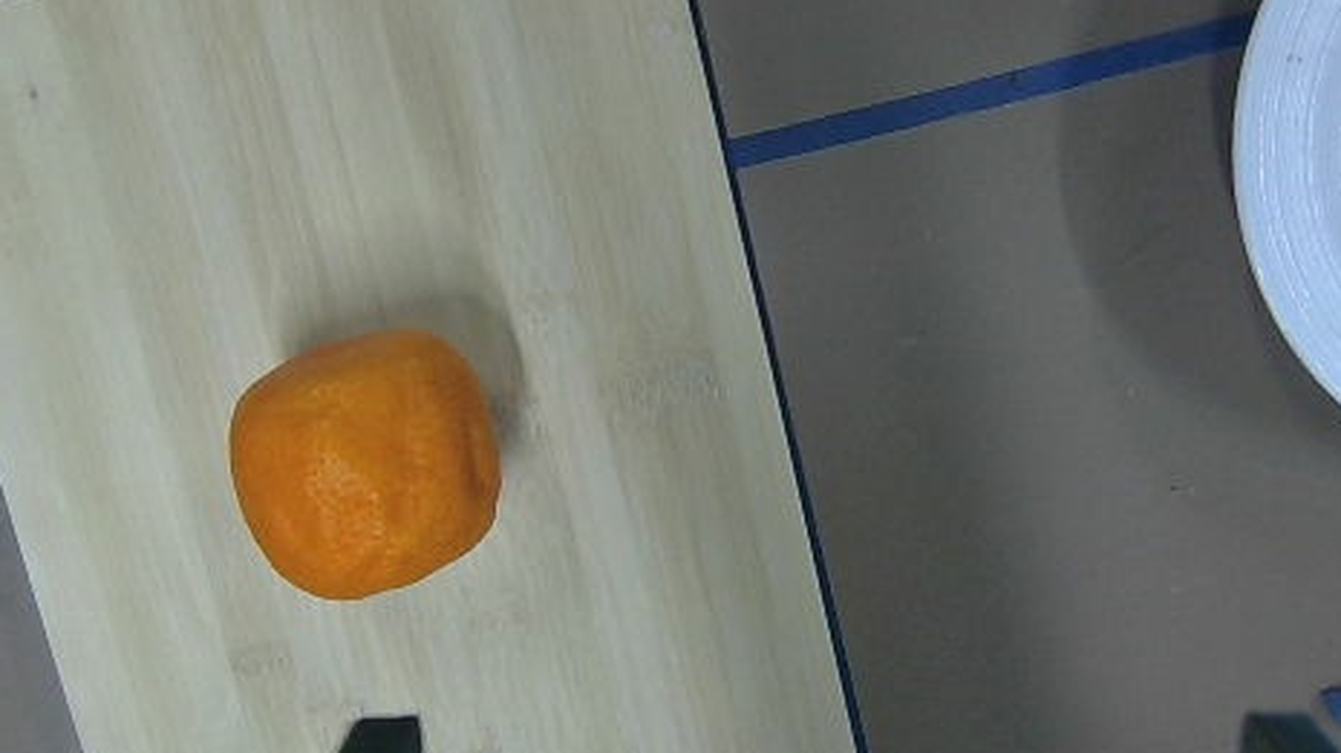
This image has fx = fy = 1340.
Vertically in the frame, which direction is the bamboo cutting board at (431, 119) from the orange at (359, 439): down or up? up
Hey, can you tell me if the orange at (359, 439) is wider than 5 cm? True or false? true
